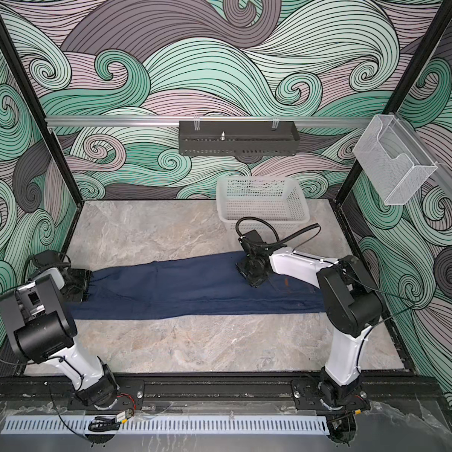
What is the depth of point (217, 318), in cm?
89.6
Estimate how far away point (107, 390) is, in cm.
69.3
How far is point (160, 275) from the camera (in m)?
0.99
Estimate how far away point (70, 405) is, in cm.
73.0
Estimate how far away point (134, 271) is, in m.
1.00
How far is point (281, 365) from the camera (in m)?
0.81
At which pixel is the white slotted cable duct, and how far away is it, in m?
(57, 425), 0.707 m
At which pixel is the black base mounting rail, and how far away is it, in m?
(153, 394), 0.758 m
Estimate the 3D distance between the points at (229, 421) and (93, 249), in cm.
74.4
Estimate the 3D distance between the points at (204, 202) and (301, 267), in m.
0.70
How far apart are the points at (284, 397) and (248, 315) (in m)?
0.24
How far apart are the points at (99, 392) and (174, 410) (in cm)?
20.3
